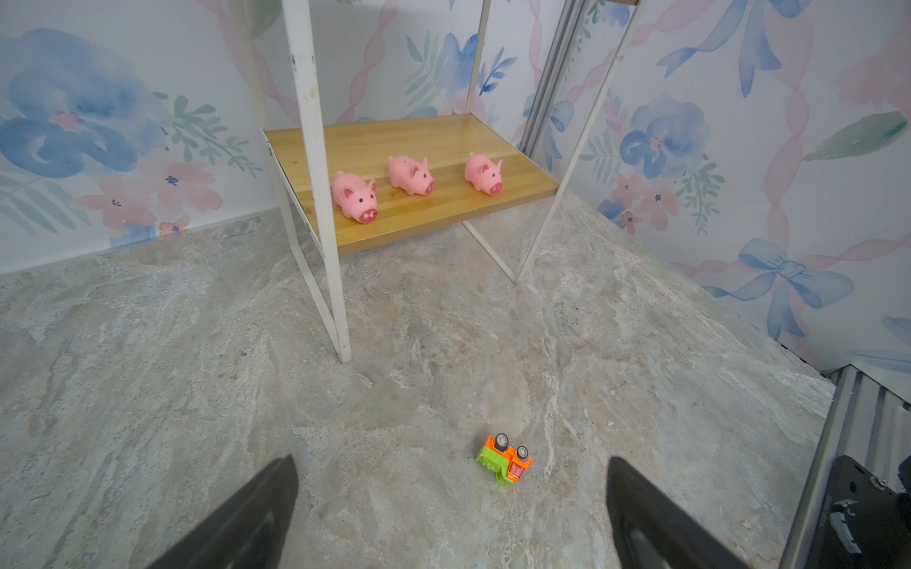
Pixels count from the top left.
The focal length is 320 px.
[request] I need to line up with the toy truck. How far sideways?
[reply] Right by 5.7 cm
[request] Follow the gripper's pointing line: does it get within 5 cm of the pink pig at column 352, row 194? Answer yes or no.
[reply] No
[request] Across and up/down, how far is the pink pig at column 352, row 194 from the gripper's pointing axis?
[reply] Left by 7.7 cm and up by 3.6 cm
